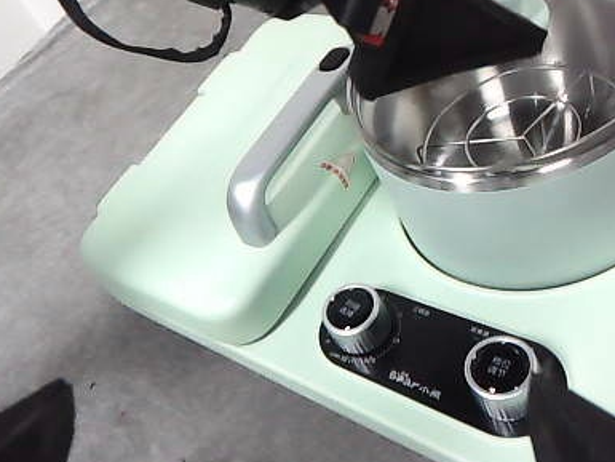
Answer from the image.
- Find the depth of the mint-green small steamer at column 543, row 207.
- The mint-green small steamer at column 543, row 207 lies at roughly 31.6 cm from the camera.
- For the log: distance between the spot at pixel column 160, row 387 and the mint-green small steamer at column 543, row 207?
- The distance separating the spot at pixel column 160, row 387 and the mint-green small steamer at column 543, row 207 is roughly 29.9 cm.
- Depth to the spot at pixel column 532, row 5, please.
- The spot at pixel column 532, row 5 is at a depth of 33.2 cm.
